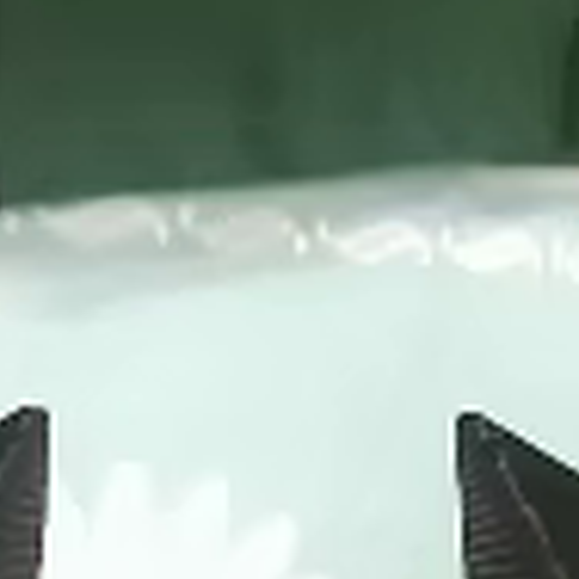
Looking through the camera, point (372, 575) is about 348 millimeters away.
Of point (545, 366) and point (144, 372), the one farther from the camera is point (545, 366).
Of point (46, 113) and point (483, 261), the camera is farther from point (483, 261).
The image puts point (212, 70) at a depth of 320 millimeters.
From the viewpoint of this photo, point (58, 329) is 306 millimeters away.
